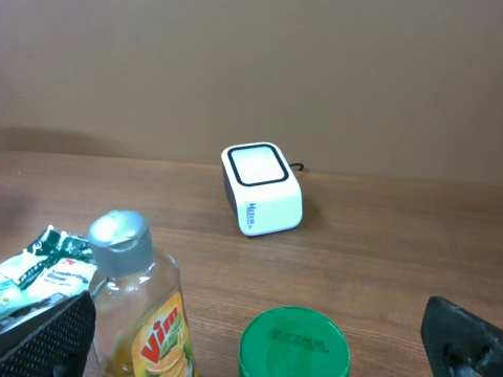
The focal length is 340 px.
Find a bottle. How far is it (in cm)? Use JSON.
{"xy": [141, 333], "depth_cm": 19.0}
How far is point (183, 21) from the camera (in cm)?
57.8
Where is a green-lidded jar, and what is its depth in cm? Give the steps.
Position in the image: (293, 346)
Edge pixels: (240, 341), (346, 341)
Apparent size = 346 - 240 = 106 px
True size ~ 6.4 cm
Depth = focal length * true size / apparent size = 340 * 6.4 / 106 = 20.5 cm
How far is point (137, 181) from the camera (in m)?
0.62
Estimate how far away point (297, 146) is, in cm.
62.6
